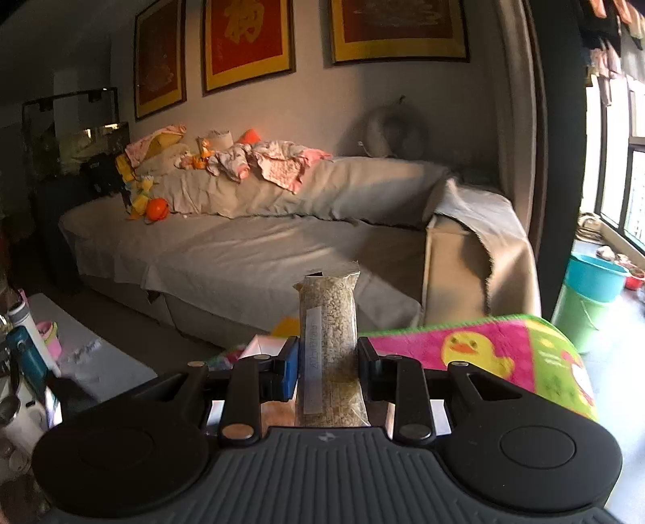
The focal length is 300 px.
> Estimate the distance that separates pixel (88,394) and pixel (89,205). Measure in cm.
181.4 centimeters
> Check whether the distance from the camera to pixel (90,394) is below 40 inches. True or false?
true
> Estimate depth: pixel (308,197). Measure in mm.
1380 millimeters
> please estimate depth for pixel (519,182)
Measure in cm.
81.0 centimeters
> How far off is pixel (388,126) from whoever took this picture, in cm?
125.5 centimeters
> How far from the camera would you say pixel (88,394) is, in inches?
19.8 inches
